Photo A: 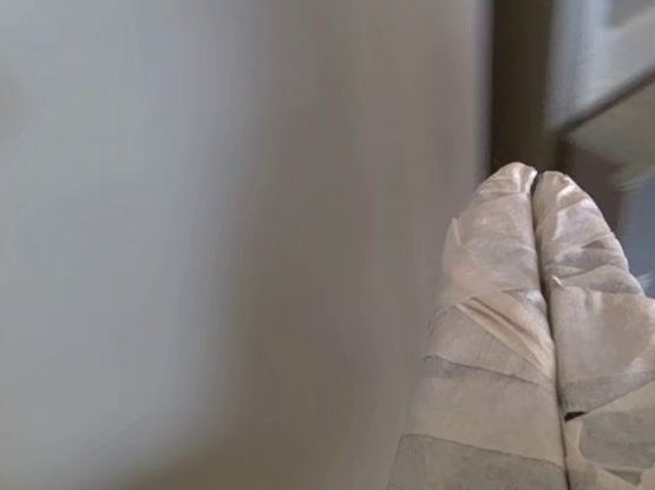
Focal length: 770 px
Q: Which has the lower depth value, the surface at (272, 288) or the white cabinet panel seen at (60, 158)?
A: white cabinet panel seen at (60, 158)
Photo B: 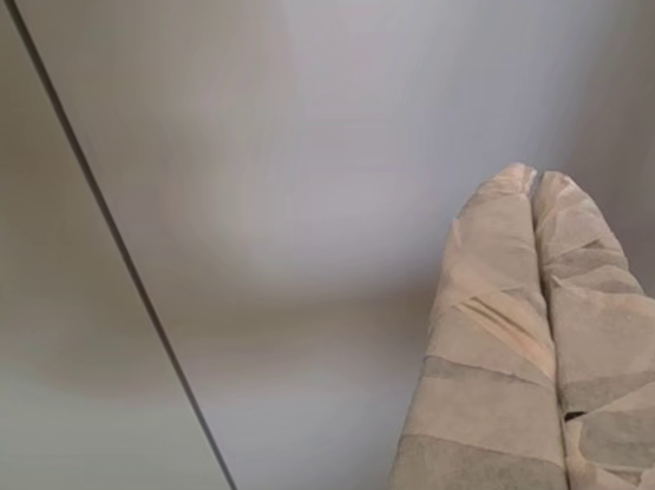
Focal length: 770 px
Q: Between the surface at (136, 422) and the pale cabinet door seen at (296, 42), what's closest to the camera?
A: pale cabinet door seen at (296, 42)
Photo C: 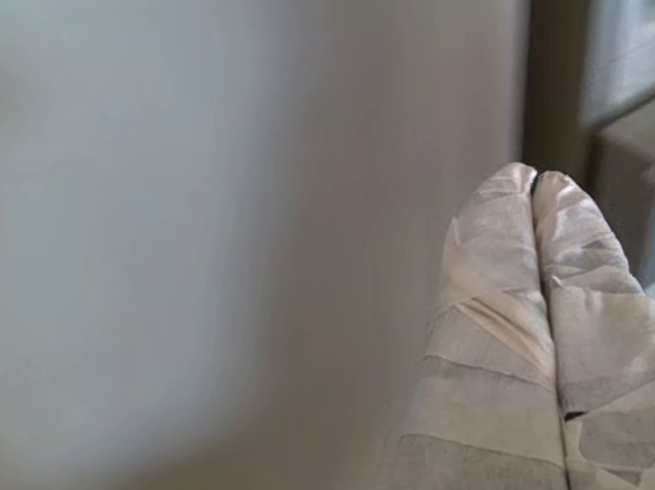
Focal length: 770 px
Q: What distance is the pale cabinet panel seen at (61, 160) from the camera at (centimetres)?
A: 32.4
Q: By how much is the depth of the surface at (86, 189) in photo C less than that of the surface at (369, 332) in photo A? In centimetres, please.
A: 13.2
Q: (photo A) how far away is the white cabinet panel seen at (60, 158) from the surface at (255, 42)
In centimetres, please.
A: 8.5
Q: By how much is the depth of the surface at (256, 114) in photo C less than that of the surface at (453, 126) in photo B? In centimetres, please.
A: 9.4
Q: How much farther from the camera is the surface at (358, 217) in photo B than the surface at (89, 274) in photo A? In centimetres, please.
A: 12.1
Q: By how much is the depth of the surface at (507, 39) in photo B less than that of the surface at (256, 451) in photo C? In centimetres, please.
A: 10.9
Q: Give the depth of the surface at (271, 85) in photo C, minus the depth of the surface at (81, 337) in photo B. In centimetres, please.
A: -17.5
